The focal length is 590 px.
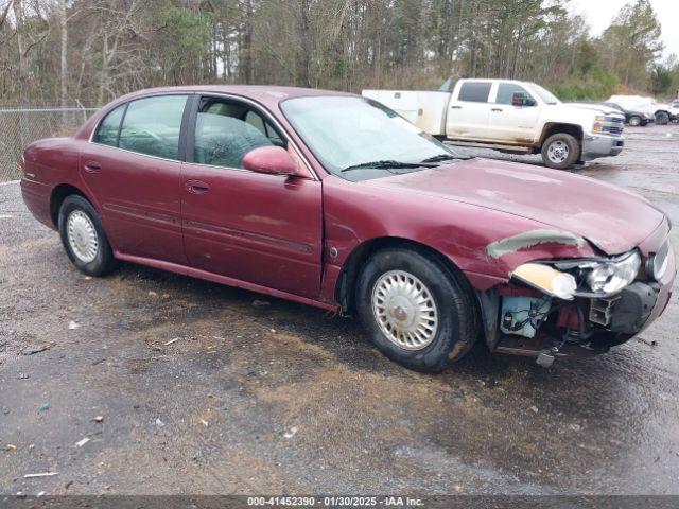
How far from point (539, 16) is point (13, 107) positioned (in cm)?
3769

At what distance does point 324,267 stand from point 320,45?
29736 mm

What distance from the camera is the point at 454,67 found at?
36438 millimetres

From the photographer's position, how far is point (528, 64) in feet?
150

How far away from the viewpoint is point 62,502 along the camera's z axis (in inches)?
94.7

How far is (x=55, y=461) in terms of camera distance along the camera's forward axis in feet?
8.71

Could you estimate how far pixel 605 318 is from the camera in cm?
295

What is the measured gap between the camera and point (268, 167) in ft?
11.7

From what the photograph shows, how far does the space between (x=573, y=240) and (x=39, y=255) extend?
511 centimetres

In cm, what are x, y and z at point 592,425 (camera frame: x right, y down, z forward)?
(128, 87, 298)

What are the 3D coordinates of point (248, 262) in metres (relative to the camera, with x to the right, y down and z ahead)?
(-0.61, 0.05, 3.97)

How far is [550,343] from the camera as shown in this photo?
3111 millimetres

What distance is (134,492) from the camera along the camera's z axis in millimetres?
2461

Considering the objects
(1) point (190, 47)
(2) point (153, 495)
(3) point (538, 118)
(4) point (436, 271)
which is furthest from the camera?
(1) point (190, 47)

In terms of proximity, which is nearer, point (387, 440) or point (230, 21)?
point (387, 440)

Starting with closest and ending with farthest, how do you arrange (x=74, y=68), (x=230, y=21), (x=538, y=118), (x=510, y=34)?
1. (x=538, y=118)
2. (x=74, y=68)
3. (x=230, y=21)
4. (x=510, y=34)

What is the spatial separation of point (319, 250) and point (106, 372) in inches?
57.1

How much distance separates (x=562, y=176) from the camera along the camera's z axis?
4098 millimetres

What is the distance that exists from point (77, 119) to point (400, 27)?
1020 inches

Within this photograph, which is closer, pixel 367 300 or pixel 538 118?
pixel 367 300

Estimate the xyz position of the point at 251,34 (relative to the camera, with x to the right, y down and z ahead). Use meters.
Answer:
(-5.11, -12.85, 34.38)

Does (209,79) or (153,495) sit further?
(209,79)

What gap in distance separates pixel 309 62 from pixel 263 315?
2997cm
